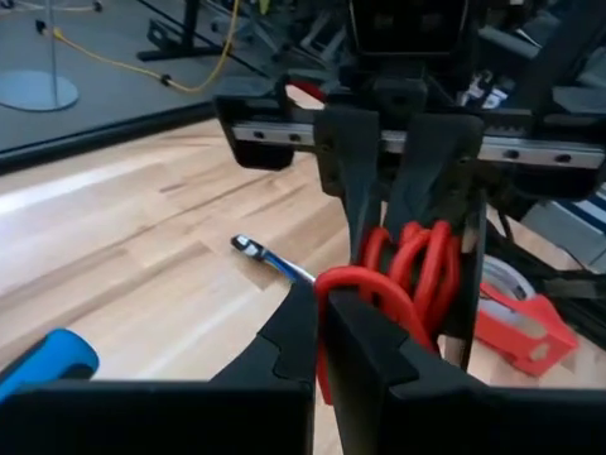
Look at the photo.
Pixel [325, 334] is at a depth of 90 mm.
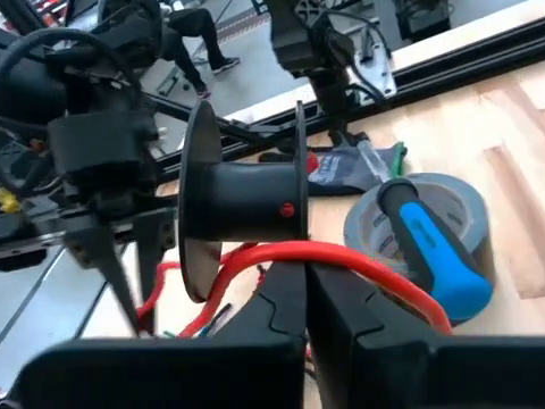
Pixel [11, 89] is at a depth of 234 mm.
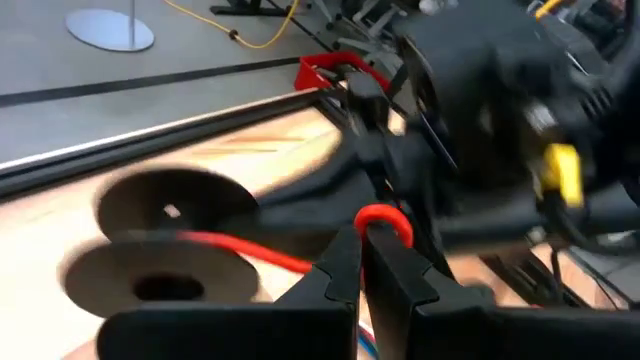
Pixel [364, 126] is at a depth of 200 mm.
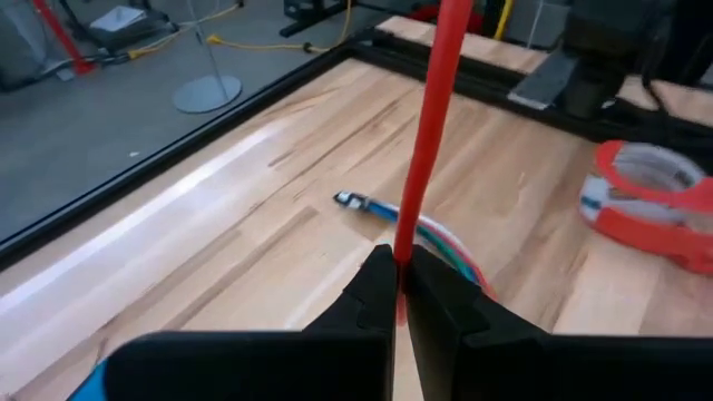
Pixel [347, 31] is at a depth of 2698 mm.
